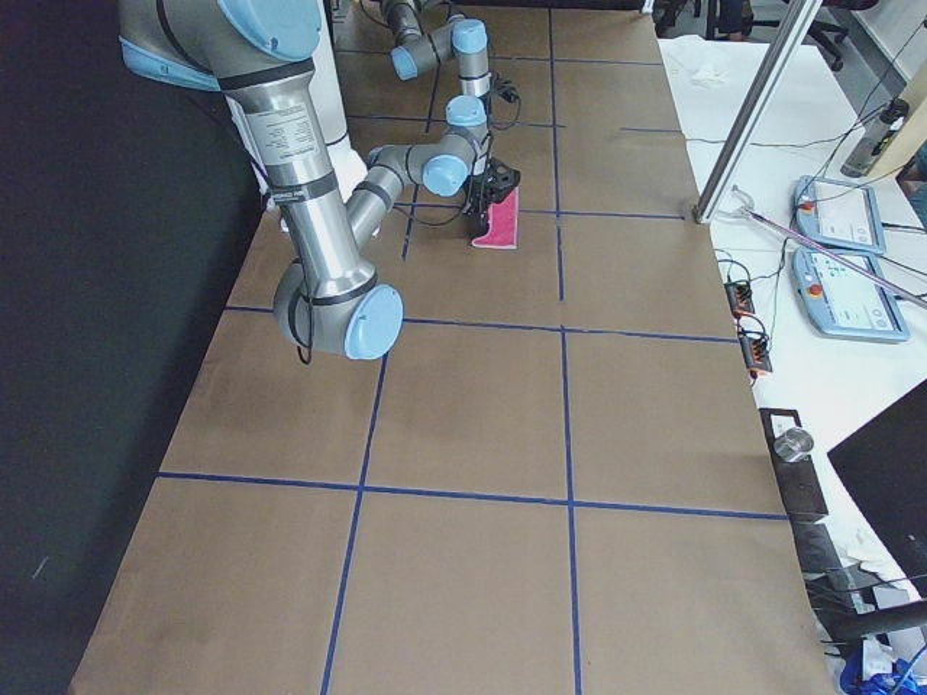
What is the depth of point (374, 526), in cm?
98.1
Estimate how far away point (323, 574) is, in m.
0.935
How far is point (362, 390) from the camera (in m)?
1.146
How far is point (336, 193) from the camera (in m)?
0.721
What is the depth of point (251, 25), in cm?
55.7
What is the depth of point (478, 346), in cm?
120.9
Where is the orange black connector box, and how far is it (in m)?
(739, 294), 1.374 m
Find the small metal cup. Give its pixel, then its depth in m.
(793, 445), 1.079 m
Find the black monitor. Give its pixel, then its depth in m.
(881, 466), 0.890 m
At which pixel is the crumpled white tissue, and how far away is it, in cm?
(706, 77), 203.8 cm
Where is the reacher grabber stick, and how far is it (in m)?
(748, 210), 1.595 m
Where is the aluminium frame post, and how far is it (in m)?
(791, 22), 1.020 m
